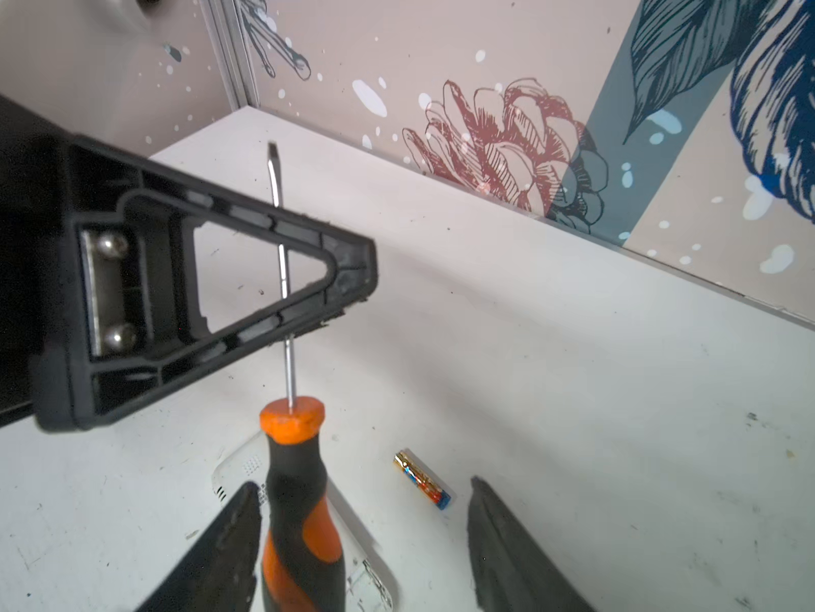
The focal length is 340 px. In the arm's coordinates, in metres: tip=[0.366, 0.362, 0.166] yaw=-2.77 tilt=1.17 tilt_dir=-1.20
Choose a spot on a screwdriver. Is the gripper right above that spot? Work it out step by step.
Screwdriver: pixel (303, 572)
Where the gripper would land: (365, 557)
Offset right in the image ≈ -0.017 m
Offset up in the image ≈ -0.014 m
Image right, in the arm's axes = (cos(yaw), sin(yaw)) = (cos(-2.77), sin(-2.77)) = (-0.932, -0.363)
Image up, in the arm's axes = (-sin(yaw), cos(yaw)) = (0.363, -0.932)
Move = offset right × image right + offset up × image up = -0.017 × (-0.932, -0.363) + (-0.014) × (0.363, -0.932) = (0.011, 0.019) m
Target = tip + move = (0.366, 0.362) + (0.011, 0.019) = (0.377, 0.381) m
Distance to move = √(0.011² + 0.019²) = 0.022 m
Lined up (within 0.02 m)? 0.022 ≥ 0.02, so no
